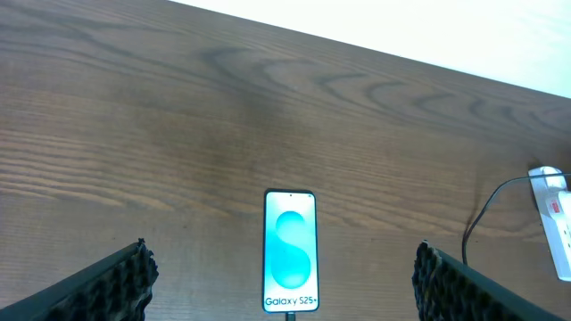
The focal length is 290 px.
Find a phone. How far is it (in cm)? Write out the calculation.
Position in the image: (290, 271)
Endpoints: (263, 251), (317, 251)
Apparent span = 317 - 263 = 54 px
True span ~ 7.5 cm
Depth = focal length * true span / apparent span = 290 * 7.5 / 54 = 40.3 cm
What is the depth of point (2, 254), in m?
0.322
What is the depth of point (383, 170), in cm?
48.8
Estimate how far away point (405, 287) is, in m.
0.429
